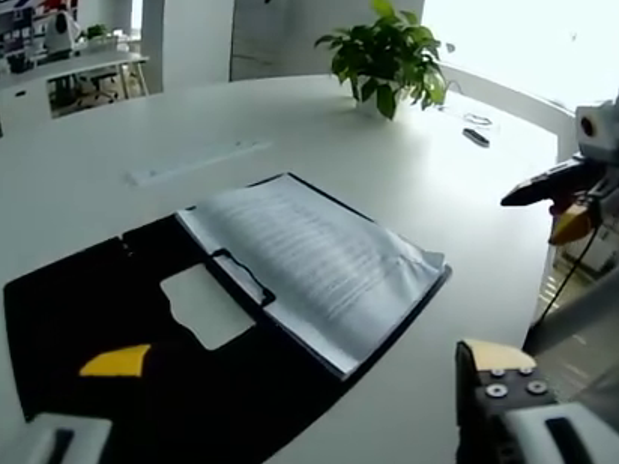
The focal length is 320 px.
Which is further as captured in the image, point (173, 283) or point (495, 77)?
point (495, 77)

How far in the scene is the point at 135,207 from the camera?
0.422 meters

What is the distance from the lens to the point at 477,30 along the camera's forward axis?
1.791 metres

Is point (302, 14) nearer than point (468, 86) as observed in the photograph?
No

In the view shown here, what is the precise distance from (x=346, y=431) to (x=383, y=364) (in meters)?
0.079

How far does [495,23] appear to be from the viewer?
1.669 metres

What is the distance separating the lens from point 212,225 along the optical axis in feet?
1.287

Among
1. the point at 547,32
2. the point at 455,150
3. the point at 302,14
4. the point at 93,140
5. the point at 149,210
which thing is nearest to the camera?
the point at 149,210

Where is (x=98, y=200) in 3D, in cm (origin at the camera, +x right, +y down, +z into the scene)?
(-33.6, -4.3, 42.2)

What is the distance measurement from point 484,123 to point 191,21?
8.318 feet

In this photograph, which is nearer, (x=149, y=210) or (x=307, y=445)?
(x=307, y=445)

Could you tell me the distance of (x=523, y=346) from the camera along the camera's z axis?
30.9 cm

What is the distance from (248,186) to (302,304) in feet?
0.830

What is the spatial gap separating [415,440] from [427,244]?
283 mm

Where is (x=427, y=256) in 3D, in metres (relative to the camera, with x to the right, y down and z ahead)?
(0.152, 0.033, 0.390)

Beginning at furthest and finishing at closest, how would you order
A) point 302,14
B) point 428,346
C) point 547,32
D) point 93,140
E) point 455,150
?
point 302,14 > point 547,32 > point 455,150 > point 93,140 > point 428,346

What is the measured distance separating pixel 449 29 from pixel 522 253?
2313 millimetres

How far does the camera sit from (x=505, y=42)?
1.693m

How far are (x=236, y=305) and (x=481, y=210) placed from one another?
1.518 feet

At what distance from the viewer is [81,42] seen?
10.002 ft

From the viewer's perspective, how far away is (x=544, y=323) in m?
0.308

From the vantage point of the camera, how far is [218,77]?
281.4 cm

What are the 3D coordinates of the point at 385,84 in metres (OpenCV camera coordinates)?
(0.211, -0.401, 0.786)
